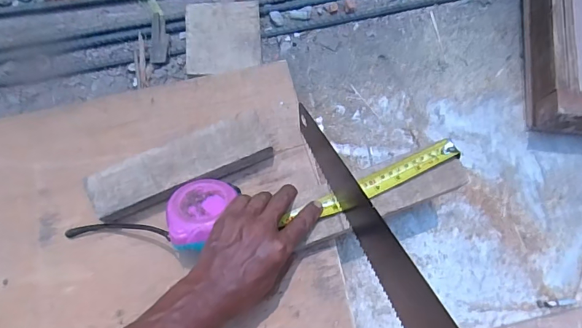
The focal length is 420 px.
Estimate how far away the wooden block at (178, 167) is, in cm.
47.1
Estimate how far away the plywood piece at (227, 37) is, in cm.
59.9
